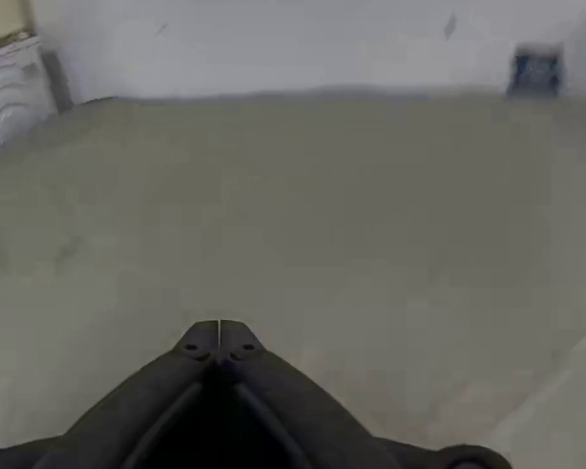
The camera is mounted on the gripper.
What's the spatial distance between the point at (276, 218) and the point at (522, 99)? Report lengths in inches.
roughly 38.7 in
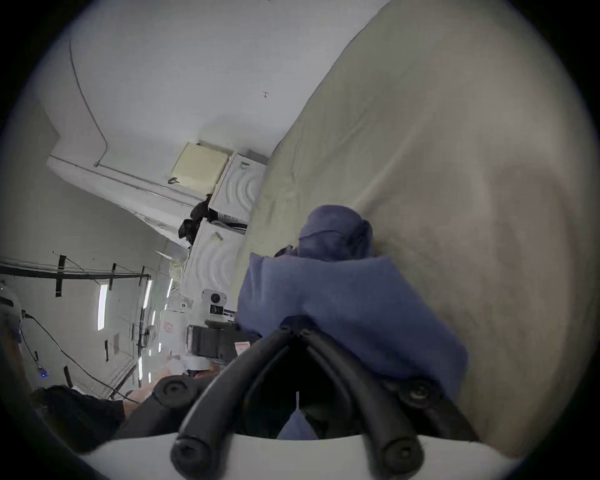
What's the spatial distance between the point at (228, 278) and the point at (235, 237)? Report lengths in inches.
roughly 12.1 in
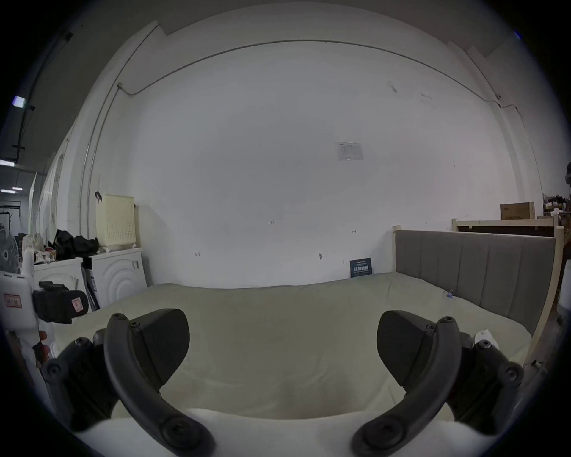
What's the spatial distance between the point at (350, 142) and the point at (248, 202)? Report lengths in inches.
roughly 37.3 in
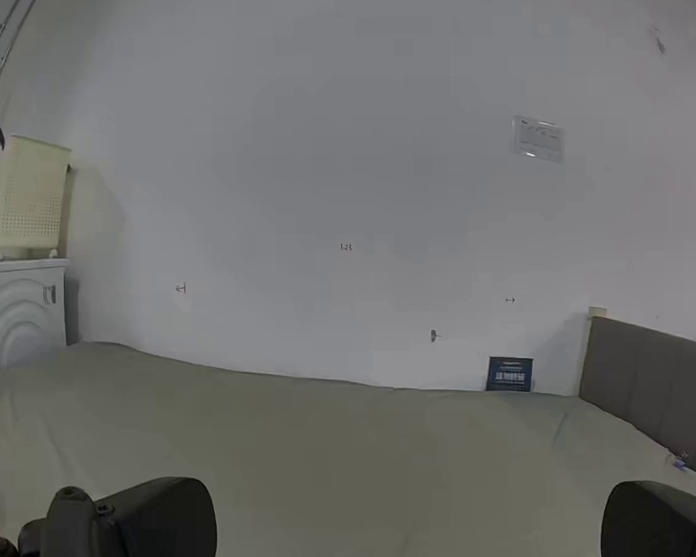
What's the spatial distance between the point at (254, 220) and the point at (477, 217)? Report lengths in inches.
roughly 31.5 in
